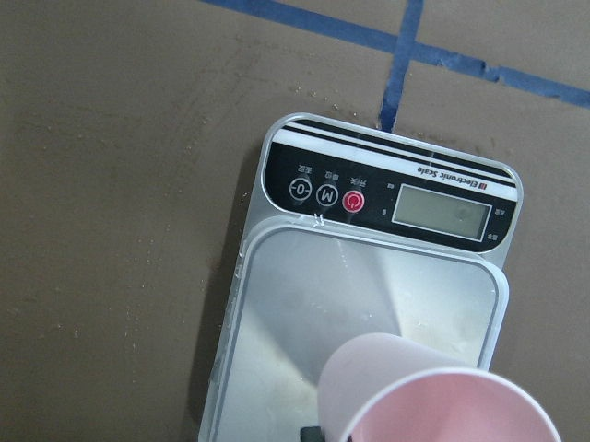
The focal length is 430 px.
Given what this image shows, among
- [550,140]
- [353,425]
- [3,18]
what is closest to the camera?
[353,425]

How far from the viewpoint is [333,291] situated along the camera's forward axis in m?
0.221

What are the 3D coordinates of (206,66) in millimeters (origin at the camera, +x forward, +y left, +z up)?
(229, 47, 84)

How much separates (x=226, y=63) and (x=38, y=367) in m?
0.201

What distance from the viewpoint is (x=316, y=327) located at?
0.223m

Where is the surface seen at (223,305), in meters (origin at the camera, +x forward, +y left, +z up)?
(0.251, 0.042, -0.048)

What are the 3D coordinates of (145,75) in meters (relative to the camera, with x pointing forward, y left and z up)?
(0.226, 0.079, 0.078)

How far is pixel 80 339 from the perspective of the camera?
0.799ft

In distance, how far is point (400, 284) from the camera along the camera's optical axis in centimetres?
22.5

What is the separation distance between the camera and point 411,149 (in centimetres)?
22.9

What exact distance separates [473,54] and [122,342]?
26.0 centimetres

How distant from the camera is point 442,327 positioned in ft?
0.758

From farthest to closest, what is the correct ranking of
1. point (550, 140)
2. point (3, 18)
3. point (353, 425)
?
point (550, 140)
point (3, 18)
point (353, 425)

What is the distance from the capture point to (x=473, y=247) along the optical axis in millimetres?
242

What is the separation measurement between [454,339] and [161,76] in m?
0.211

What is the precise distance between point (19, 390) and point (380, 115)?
0.851ft

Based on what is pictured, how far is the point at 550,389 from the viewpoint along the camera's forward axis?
28.7cm

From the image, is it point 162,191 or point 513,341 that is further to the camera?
point 513,341

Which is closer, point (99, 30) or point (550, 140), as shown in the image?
point (99, 30)

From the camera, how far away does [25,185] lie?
0.227 meters

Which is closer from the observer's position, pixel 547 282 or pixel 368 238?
pixel 368 238

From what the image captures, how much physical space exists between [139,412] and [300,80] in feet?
0.704

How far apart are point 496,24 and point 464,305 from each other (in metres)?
0.160
